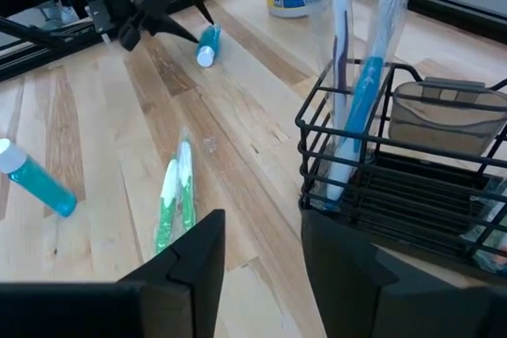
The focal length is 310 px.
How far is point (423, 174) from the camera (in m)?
0.246
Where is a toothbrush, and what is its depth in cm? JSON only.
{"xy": [171, 178], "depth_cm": 30.0}
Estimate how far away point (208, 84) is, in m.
0.417
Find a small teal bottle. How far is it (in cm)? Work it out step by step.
Pixel: (12, 161)
Endpoints: (23, 187), (40, 166)
Size in pixels = sqrt((40 - 23)^2 + (187 - 166)^2) = 27 px
Real size: about 2.3 cm
Distance from the camera = focal length * real size / size in pixels = 310 * 2.3 / 27 = 26.4 cm
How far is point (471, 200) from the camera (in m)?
0.223
